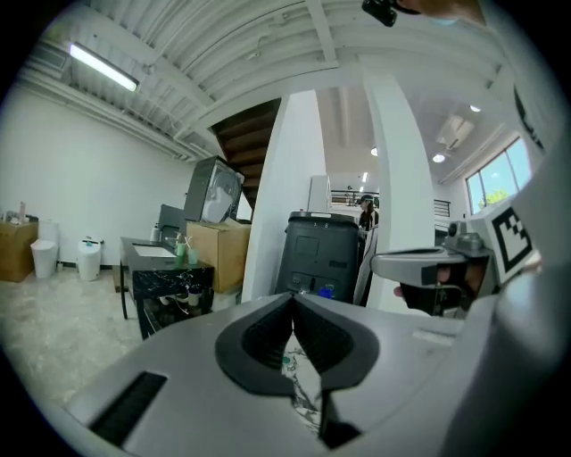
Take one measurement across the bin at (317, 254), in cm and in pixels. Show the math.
True size ≈ 52.3 cm
Edges: (282, 250), (357, 261)
Size in pixels = sqrt((357 - 282)^2 + (261 - 250)^2) = 76 px
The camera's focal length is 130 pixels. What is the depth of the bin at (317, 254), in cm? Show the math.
Depth = focal length * true size / size in pixels = 130 * 52.3 / 76 = 89.5 cm
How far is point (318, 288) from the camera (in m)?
0.834
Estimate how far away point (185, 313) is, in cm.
87.2
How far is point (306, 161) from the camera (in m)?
1.784
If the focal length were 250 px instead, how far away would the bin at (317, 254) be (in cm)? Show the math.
Depth = focal length * true size / size in pixels = 250 * 52.3 / 76 = 172.0 cm
